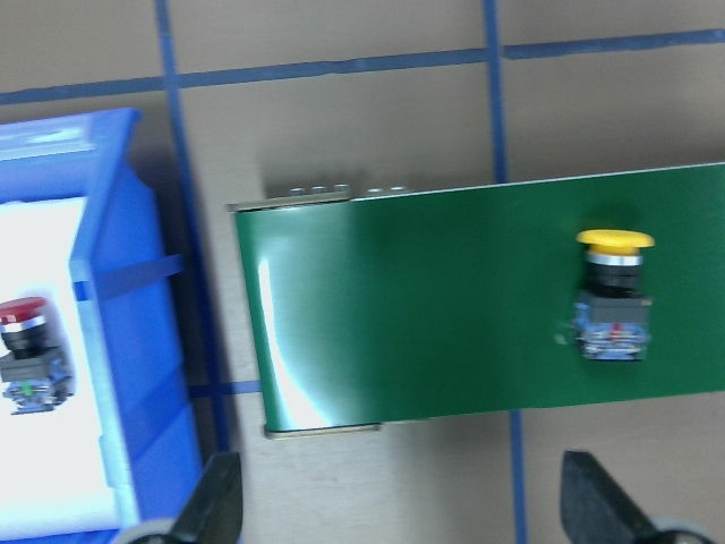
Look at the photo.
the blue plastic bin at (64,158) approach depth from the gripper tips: 7in
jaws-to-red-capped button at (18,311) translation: left 10in, up 0in and forward 8in
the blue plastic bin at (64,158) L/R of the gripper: left
